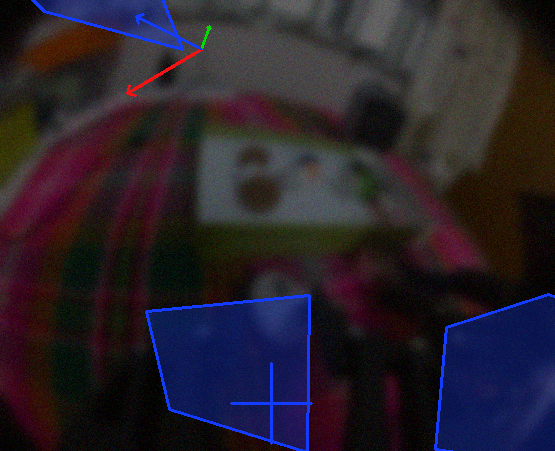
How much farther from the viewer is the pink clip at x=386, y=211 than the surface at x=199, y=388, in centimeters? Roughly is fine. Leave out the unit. 16
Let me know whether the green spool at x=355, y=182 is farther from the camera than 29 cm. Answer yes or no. No
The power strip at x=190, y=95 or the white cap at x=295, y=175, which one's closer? white cap
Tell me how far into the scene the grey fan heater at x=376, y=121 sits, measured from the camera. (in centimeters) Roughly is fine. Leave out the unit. 30
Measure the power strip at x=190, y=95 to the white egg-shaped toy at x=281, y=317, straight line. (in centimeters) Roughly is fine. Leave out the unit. 43
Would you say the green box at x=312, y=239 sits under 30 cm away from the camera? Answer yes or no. Yes
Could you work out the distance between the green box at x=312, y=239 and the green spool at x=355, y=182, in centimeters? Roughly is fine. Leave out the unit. 10
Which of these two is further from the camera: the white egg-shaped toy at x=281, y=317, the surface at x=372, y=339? white egg-shaped toy at x=281, y=317
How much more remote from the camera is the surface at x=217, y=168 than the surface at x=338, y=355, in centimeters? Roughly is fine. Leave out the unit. 14
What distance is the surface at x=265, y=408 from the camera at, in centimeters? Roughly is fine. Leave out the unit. 9
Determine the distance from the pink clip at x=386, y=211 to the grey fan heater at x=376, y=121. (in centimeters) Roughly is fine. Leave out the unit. 20
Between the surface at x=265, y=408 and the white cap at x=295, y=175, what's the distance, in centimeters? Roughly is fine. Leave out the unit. 18
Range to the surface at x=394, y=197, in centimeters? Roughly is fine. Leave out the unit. 25
